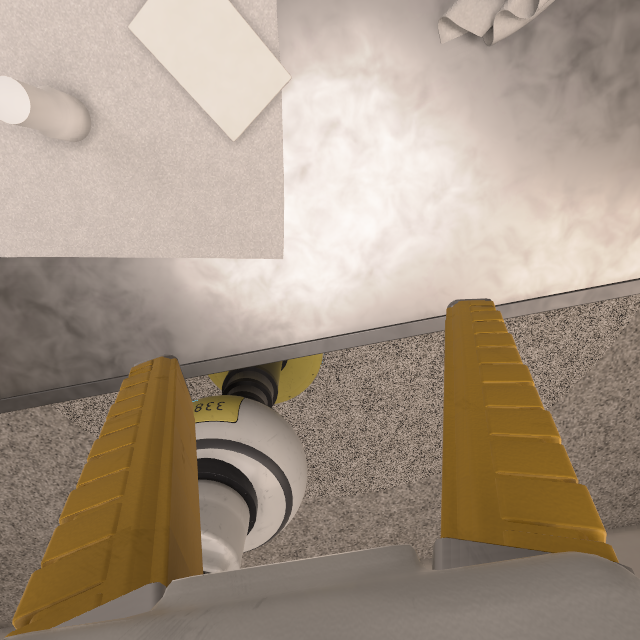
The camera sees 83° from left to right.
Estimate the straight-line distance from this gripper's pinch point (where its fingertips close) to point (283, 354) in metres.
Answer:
0.588

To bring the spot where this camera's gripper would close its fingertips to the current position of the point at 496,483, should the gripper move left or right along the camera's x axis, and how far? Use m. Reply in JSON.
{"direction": "right", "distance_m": 0.034}

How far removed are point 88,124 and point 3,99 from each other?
13.6 centimetres

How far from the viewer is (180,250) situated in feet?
2.224

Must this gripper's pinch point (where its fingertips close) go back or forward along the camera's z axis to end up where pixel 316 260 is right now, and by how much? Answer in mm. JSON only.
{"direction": "forward", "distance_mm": 525}

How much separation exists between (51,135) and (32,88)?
77 mm

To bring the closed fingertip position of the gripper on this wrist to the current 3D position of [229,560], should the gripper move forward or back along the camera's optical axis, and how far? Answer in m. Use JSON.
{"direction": "forward", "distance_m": 0.356}

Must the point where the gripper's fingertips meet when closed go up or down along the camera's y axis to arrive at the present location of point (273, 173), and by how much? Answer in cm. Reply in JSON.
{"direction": "up", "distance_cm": 27.3}

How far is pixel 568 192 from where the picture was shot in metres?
0.664

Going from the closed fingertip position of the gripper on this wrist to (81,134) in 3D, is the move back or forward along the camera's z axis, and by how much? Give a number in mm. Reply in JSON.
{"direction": "forward", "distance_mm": 427}

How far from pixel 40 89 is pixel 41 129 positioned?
0.171ft

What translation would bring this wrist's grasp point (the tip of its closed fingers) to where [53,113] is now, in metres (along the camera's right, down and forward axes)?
(-0.383, -0.315, 0.357)

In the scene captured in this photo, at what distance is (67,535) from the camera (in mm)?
72

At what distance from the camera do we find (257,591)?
1.92 inches

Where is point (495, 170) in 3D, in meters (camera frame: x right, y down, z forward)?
(0.313, -0.266, 0.648)

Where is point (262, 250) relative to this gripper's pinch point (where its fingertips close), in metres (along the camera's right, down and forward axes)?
(-0.105, -0.147, 0.514)

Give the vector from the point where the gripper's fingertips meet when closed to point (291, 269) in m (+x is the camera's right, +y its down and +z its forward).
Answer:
(-0.052, -0.113, 0.530)

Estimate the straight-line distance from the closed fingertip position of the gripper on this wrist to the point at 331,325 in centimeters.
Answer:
57.1

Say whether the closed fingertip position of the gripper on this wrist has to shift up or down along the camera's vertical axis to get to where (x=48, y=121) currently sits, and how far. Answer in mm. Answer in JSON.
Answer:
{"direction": "up", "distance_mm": 302}

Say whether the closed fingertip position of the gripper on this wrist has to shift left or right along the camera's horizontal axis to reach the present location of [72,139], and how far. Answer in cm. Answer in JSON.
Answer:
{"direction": "left", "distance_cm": 40.2}
